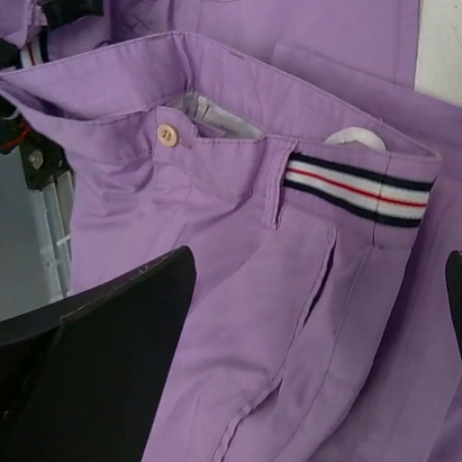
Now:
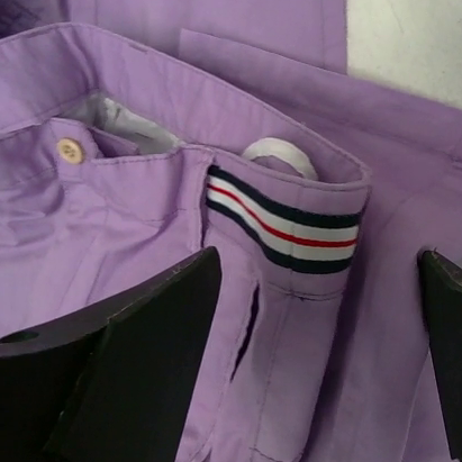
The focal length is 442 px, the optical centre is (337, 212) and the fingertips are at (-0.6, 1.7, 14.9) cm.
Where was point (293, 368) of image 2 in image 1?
[371, 300]
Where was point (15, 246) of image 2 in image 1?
[103, 216]
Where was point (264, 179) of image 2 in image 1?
[355, 153]
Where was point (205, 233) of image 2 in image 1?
[280, 208]
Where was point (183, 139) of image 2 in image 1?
[266, 132]
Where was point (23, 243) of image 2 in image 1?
[110, 214]
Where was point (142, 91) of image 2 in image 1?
[233, 91]
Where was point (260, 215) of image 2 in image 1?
[348, 182]
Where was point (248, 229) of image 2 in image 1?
[331, 198]
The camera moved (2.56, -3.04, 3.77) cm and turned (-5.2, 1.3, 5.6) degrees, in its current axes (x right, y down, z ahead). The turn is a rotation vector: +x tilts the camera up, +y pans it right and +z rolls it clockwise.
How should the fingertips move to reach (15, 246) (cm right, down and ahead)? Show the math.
Same point in image 1: (103, 216)
Lens distortion: small
With the camera's turn undone = (103, 216) rotated by (5.2, -1.3, -5.6) degrees = (89, 199)
Parallax in x = 89 - 15 = 74 px
Pixels from centre = 89 - 337 = -248 px
Depth = (focal length × move right - pixels from centre × move ahead) / parallax = (442 × 2.56 - (-248) × 3.77) / 74 = (1131.52 - (-934.96)) / 74 = 2066.48 / 74 = 27.9 cm
Right of the camera ≈ -20.7 cm
Down from the camera ≈ 2.2 cm
From the fingertips = (right, down, depth) - fingertips = (-20.7, 2.2, 27.9) - (-0.6, 1.7, 14.9) = (-20.1, 0.5, 13.0) cm
Between the fingers? no
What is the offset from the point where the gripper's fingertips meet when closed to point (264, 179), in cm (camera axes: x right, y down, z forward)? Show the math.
Same point in image 1: (355, 153)
Lens distortion: small
With the camera's turn undone = (355, 153) rotated by (5.2, -1.3, -5.6) degrees = (337, 111)
Parallax in x = 337 - 264 = 73 px
Pixels from centre = 337 - 337 = 0 px
Depth = (focal length × move right - pixels from centre × move ahead) / parallax = (442 × 2.56 - 0 × 3.77) / 73 = (1131.52 - 0) / 73 = 1131.52 / 73 = 15.5 cm
Right of the camera = (x - centre x) × depth / focal length = (264 - 337) × 15.5 / 442 = -2.6 cm
Down from the camera = (y - centre y) × depth / focal length = (179 - 212) × 15.5 / 442 = -1.2 cm
From the fingertips = (right, down, depth) - fingertips = (-2.6, -1.2, 15.5) - (-0.6, 1.7, 14.9) = (-2.0, -2.9, 0.6) cm
Between the fingers? no
